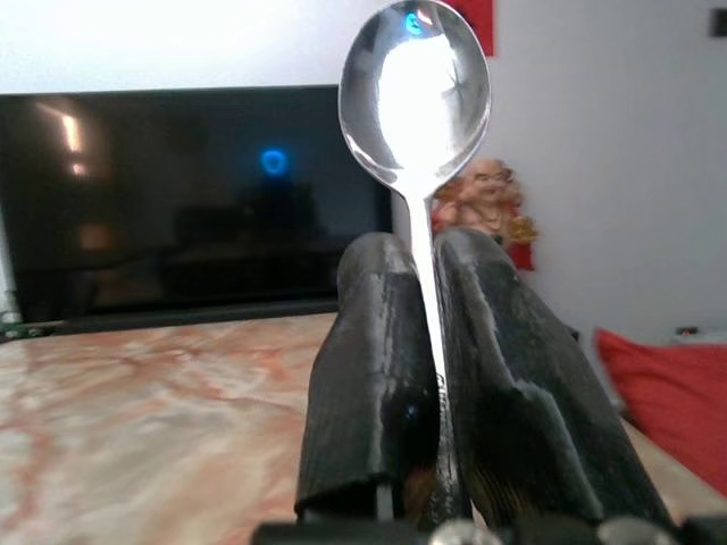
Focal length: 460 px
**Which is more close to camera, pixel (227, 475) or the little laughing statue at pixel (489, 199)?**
pixel (227, 475)

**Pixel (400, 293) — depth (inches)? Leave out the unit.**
2.8

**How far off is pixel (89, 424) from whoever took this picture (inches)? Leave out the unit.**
19.5

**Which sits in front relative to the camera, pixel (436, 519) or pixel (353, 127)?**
pixel (436, 519)

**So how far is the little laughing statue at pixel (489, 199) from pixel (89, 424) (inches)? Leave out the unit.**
40.3

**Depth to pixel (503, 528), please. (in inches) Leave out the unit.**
2.6

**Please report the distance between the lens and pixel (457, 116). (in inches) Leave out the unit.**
4.5

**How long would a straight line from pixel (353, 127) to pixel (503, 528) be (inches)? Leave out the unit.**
3.7

